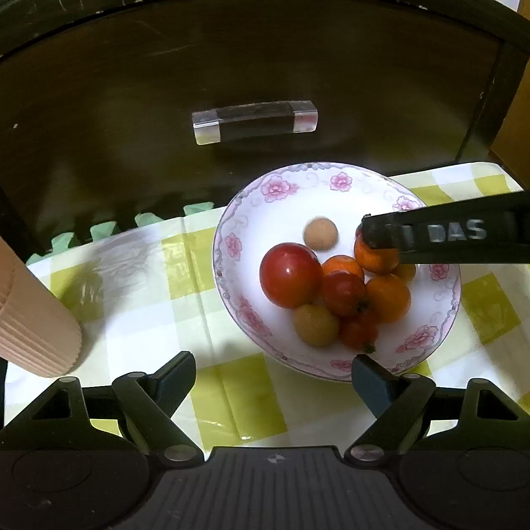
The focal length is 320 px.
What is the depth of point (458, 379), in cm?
20.7
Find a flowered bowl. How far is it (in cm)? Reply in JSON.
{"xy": [270, 213], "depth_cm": 25.7}
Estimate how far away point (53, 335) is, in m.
0.170
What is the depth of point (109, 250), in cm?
25.0
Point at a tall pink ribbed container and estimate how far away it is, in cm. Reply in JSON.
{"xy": [4, 300], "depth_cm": 12.0}
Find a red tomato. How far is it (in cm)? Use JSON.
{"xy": [291, 272], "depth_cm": 19.7}
